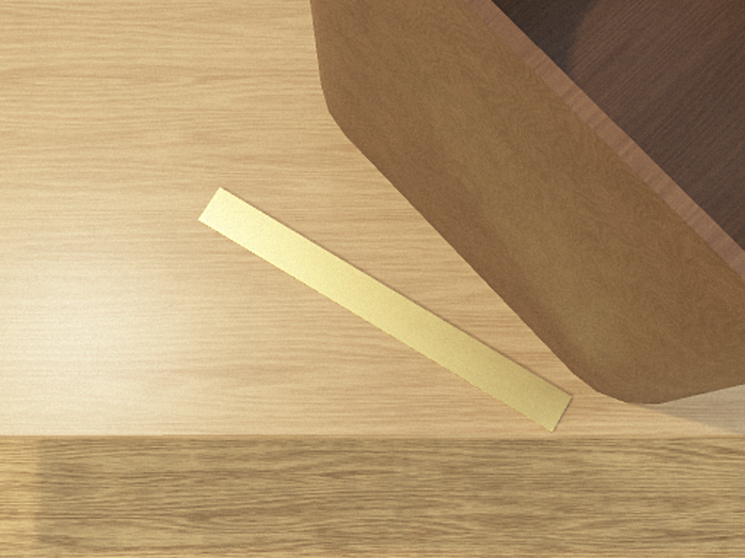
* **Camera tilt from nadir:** 11 deg
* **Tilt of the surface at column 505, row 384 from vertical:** 90 deg
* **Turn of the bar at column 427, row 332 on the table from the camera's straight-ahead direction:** 59 deg
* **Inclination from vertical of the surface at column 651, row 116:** 90 deg
